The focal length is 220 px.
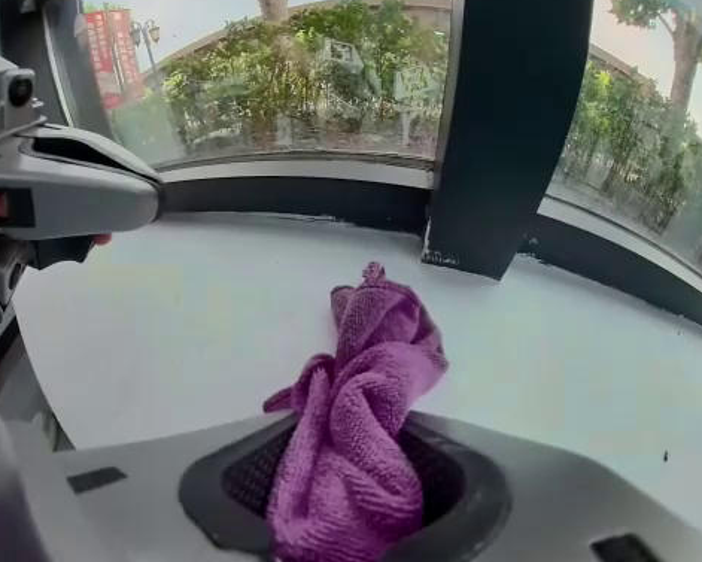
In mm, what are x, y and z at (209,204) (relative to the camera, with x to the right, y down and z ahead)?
(-196, -108, 278)

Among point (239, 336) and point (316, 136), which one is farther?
point (316, 136)

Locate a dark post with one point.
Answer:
[507,85]

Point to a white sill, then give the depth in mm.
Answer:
[170,318], 163 mm

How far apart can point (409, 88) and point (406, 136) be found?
0.180 feet

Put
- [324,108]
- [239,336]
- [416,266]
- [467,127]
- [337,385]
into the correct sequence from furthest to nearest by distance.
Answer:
[324,108]
[416,266]
[239,336]
[467,127]
[337,385]

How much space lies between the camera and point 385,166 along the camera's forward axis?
0.24 meters

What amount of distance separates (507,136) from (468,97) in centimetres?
3.3

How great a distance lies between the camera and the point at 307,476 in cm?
6.1

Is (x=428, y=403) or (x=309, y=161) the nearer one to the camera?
(x=428, y=403)

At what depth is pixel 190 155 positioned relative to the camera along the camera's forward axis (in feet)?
1.10

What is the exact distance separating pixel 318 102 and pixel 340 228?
17.2 centimetres

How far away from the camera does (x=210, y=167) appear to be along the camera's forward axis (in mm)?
284

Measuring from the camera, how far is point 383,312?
113mm

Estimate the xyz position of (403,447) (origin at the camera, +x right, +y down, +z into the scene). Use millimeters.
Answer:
(21, 65, 74)

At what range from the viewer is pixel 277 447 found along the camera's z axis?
70 millimetres

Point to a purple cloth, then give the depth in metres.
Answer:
[361, 428], 0.072 metres

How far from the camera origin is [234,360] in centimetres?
13.8

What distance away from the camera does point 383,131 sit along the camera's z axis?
0.25 metres

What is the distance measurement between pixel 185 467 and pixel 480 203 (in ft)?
0.66
